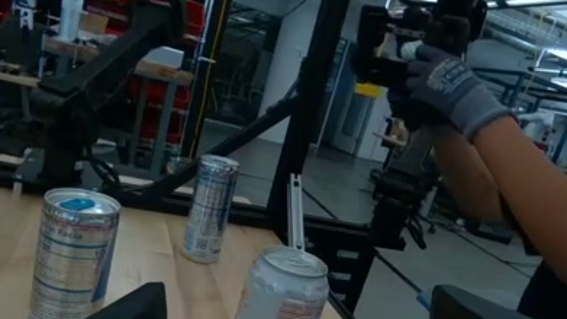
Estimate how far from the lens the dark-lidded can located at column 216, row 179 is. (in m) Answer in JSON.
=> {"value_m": 0.600}
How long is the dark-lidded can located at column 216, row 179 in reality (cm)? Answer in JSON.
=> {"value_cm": 14.2}
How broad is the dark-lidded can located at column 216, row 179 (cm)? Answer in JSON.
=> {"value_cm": 4.7}
